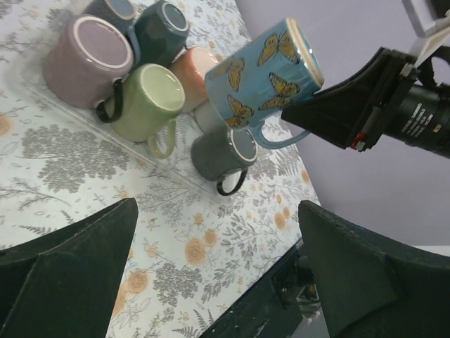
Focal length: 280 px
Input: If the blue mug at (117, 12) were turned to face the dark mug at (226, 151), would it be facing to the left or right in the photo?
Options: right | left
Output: right
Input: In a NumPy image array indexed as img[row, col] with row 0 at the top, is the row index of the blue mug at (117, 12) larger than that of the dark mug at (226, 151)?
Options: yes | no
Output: no
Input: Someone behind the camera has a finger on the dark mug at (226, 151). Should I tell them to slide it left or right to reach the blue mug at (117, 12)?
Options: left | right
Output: left
